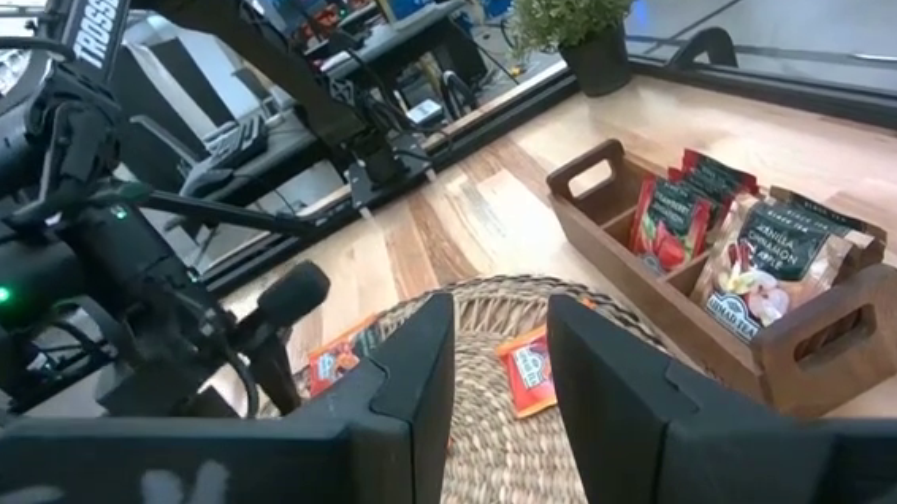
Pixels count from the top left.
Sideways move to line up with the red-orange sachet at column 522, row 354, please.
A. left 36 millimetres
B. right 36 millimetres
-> B
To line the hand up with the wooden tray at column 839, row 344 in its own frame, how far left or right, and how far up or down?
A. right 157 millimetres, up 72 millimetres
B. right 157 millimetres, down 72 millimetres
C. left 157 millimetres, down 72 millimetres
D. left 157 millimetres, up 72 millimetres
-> B
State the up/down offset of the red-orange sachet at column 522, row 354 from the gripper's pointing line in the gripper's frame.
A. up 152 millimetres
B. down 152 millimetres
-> B
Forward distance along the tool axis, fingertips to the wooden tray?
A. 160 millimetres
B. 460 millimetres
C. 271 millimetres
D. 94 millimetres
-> D
